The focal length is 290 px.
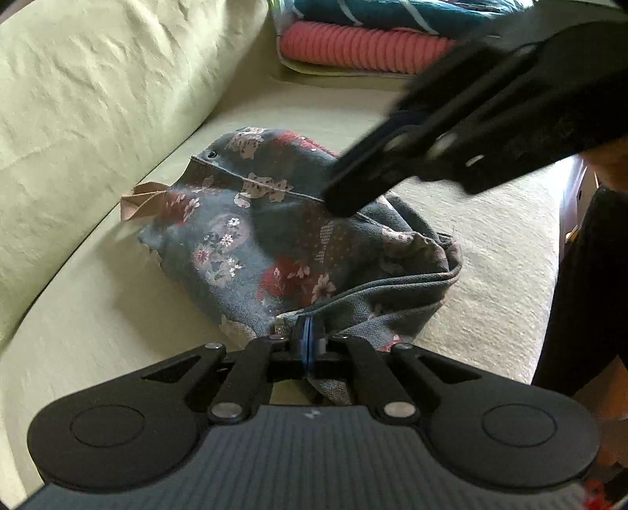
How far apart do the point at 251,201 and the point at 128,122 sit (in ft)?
1.154

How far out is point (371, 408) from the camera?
2.52 inches

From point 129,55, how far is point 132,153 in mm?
184

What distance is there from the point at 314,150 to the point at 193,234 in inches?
4.92

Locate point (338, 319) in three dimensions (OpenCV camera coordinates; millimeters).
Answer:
(12, 34, 159)

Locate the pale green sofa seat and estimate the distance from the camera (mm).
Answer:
[98,314], 267 mm

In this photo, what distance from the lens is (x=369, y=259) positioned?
17.7cm

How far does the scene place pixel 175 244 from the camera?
0.788 feet

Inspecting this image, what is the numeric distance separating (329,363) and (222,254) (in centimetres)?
14.5

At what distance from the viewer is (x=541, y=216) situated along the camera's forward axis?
0.703ft

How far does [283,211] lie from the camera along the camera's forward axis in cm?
21.9

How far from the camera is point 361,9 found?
42.6cm

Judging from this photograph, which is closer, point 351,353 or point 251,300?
point 351,353

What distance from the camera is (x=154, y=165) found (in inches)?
18.27

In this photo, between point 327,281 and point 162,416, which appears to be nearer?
point 162,416

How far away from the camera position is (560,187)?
0.228 m

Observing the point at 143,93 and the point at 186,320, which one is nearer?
the point at 186,320

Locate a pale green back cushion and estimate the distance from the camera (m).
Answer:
[98,86], 0.323 m

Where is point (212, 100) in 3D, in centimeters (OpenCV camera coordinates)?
(-20.8, -31.6, 51.4)
